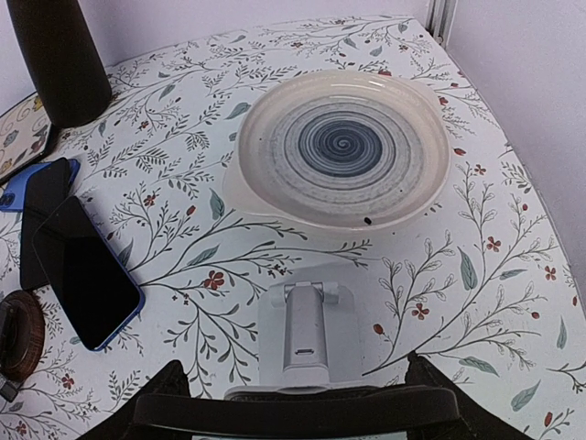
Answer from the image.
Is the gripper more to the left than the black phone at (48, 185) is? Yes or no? no
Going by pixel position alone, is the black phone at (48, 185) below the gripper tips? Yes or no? no
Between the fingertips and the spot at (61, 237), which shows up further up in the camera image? the spot at (61, 237)
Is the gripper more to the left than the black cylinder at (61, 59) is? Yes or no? no
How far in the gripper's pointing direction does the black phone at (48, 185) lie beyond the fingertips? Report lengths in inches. 8.0
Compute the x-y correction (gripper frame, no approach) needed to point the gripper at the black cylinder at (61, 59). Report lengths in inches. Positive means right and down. -10.5, -5.6
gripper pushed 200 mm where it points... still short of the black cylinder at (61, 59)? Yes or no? yes
